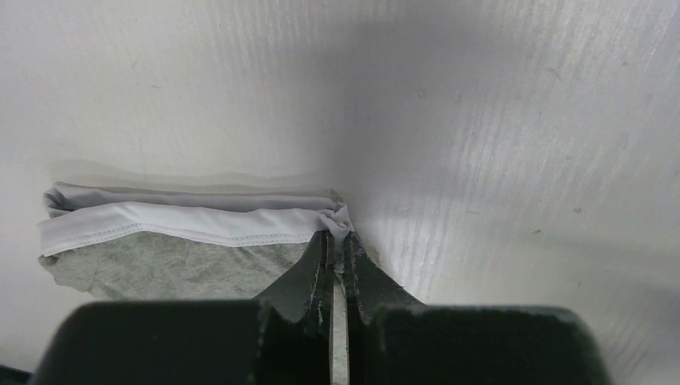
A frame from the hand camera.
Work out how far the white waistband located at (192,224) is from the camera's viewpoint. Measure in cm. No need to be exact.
17
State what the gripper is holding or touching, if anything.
The gripper's fingers are pinching or touching the right end of a grey and white piece of fabric.
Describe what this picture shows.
A black two-fingered gripper is at the corner of a grey cloth item with a white band, which lies on a pale, faintly lined surface with a few small specks on it.
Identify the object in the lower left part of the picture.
It is a piece of grey fabric with a white band along its top edge, possibly a folded garment.
